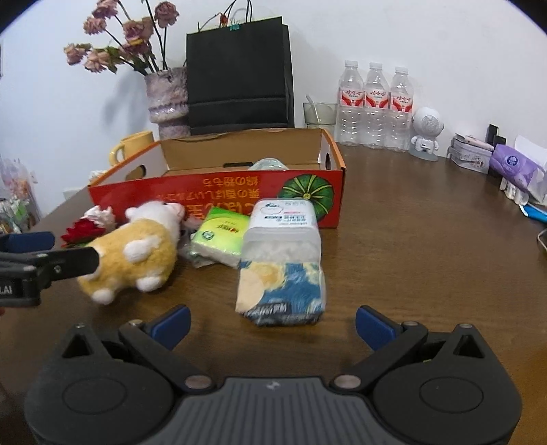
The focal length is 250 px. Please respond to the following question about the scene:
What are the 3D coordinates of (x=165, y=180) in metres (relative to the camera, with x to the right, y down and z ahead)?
(-0.126, -0.076, 0.267)

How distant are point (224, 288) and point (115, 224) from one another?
0.19 m

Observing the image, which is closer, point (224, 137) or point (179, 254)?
point (179, 254)

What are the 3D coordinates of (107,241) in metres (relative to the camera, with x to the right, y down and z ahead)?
(-0.145, -0.004, 0.186)

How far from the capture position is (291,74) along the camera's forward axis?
53.6 centimetres

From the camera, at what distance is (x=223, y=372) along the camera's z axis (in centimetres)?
15.8

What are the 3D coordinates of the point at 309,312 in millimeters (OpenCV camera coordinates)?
(24, 47, 175)

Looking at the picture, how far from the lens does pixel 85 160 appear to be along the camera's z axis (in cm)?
87.1

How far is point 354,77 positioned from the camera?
500mm

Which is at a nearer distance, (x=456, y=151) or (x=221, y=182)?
(x=221, y=182)

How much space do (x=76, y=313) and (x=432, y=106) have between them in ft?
2.74

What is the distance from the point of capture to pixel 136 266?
7.64 inches

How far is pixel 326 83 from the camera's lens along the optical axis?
1.843 feet

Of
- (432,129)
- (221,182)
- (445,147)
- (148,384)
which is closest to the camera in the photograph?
(148,384)

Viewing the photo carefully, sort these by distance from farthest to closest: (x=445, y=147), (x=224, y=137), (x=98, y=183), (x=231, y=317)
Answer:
1. (x=445, y=147)
2. (x=224, y=137)
3. (x=98, y=183)
4. (x=231, y=317)

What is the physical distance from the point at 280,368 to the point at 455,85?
0.77 meters

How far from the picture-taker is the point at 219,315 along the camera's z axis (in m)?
0.20

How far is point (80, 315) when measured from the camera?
7.61 inches

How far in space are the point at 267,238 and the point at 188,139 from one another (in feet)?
1.19

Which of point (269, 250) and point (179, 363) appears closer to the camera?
point (179, 363)

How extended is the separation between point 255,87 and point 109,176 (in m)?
0.38

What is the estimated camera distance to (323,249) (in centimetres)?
26.2

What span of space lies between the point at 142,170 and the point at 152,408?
1.504ft
